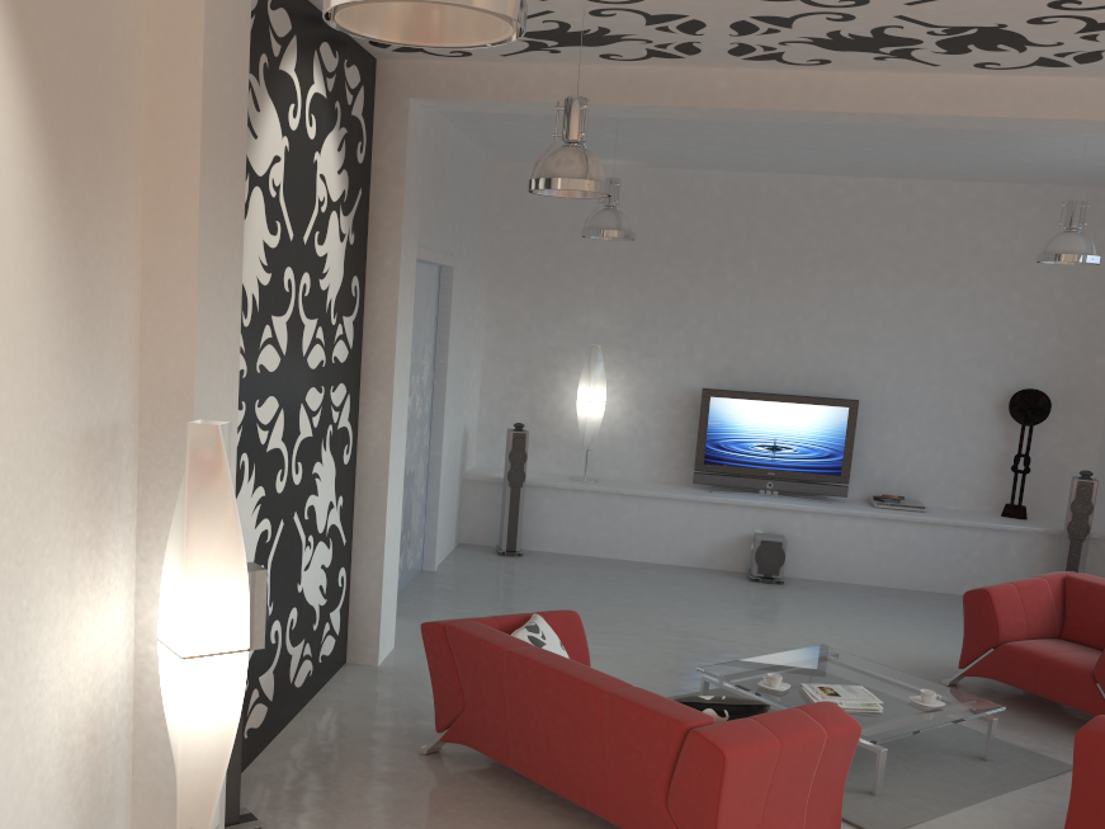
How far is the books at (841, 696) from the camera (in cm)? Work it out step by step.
Opposite edges: (805, 695), (880, 699)
True span ≈ 39.2 cm
Apparent span = √((880 − 805)² + (699 − 695)²) = 75 px
Focal length ≈ 1130 px
Distance = focal length × true span ÷ apparent span = 1130 × 39.2 ÷ 75 = 590.6 cm
